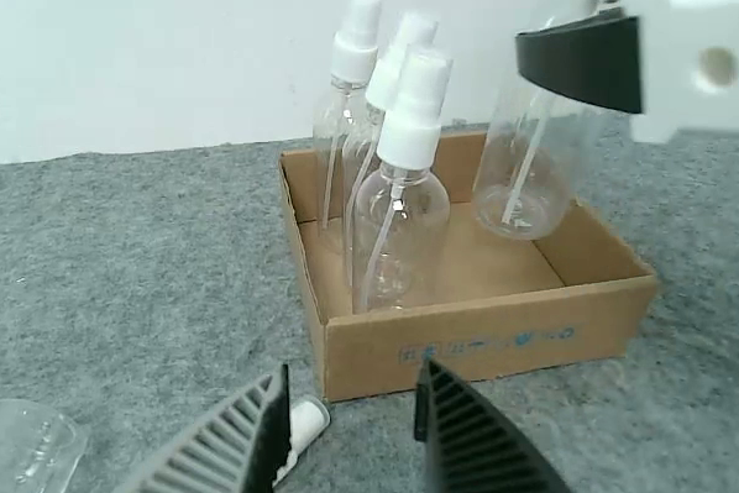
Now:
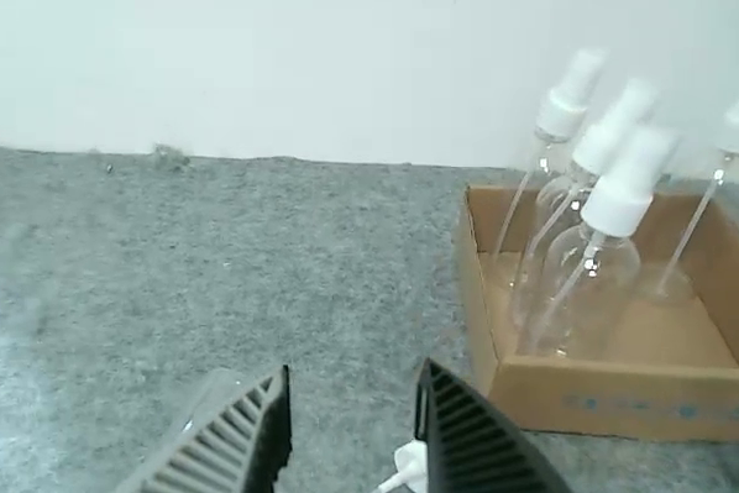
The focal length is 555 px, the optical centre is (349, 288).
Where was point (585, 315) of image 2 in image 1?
[407, 261]
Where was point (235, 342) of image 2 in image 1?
[35, 367]
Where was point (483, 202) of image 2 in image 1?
[300, 167]
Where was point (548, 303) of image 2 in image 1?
[368, 255]
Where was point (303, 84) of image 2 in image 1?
[88, 67]
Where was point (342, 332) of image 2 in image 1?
[166, 332]
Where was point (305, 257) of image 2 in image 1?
[118, 257]
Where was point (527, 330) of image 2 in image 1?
[357, 289]
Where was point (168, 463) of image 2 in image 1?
on the gripper
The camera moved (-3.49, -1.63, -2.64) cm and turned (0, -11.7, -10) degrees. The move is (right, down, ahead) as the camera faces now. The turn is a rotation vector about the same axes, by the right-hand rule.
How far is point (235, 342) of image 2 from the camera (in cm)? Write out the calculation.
Same point in image 1: (35, 367)
Lens distortion: small
Without the rotation = (35, 367) rotated by (0, 11.7, 10) degrees = (163, 319)
Shift in x = 163 - 235 = -72 px
Pixels from centre = 163 - 349 = -186 px
Depth = (focal length * move right - pixels from centre * move ahead) / shift = (555 * (-3.49) - (-186) * (-2.64)) / (-72) = (-1936.95 - 491.04) / (-72) = -2427.99 / (-72) = 33.7 cm
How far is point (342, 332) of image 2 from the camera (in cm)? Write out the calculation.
Same point in image 1: (166, 332)
Lens distortion: small
Without the rotation = (166, 332) rotated by (0, 11.7, 10) degrees = (280, 309)
Shift in x = 280 - 342 = -62 px
Pixels from centre = 280 - 349 = -69 px
Depth = (focal length * move right - pixels from centre * move ahead) / shift = (555 * (-3.49) - (-69) * (-2.64)) / (-62) = (-1936.95 - 182.16) / (-62) = -2119.11 / (-62) = 34.2 cm
